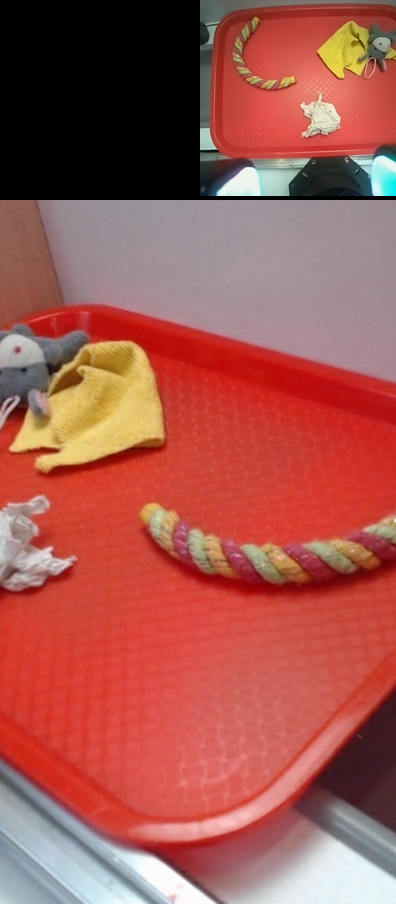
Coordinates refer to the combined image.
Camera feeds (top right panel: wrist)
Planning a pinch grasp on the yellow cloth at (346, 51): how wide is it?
10.5 centimetres

